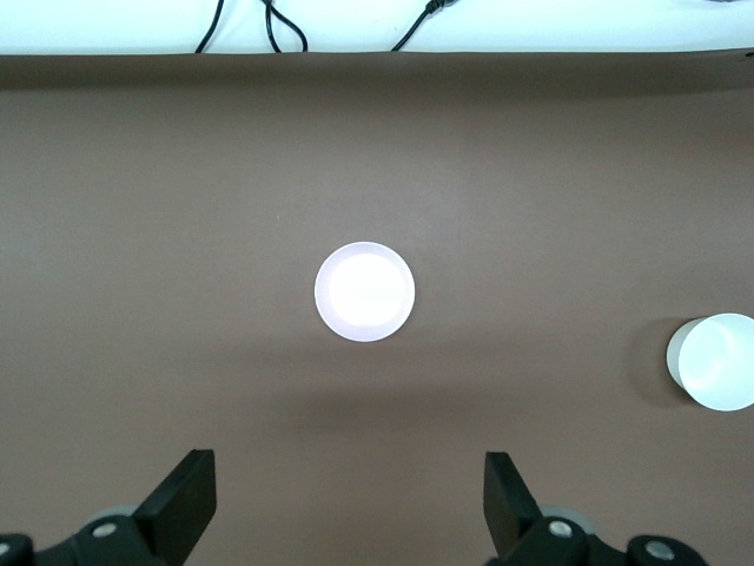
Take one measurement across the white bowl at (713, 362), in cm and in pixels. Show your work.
Real size ≈ 11.6 cm
Opposite edges: (709, 316), (709, 408)
Size in pixels = 408 − 316 = 92 px
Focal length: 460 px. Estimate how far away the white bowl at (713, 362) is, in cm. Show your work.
Distance = focal length × real size / size in pixels = 460 × 11.6 / 92 = 58.0 cm
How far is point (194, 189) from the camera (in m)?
0.585
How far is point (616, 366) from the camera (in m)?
0.589
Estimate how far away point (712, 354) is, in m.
0.580
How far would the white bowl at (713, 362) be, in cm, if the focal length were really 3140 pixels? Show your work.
Distance = focal length × real size / size in pixels = 3140 × 11.6 / 92 = 395.9 cm
